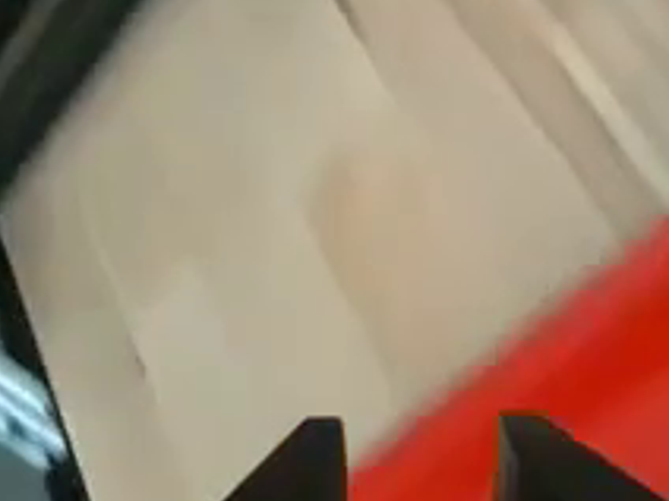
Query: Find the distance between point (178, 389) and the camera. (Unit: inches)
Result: 13.1 in.
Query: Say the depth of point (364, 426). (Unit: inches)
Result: 11.0 in.
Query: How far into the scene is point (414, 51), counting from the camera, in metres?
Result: 0.279 m.
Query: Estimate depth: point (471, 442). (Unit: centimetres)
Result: 24.2 cm.
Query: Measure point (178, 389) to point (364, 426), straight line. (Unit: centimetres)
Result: 8.0 cm.
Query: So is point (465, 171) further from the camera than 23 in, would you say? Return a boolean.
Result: False
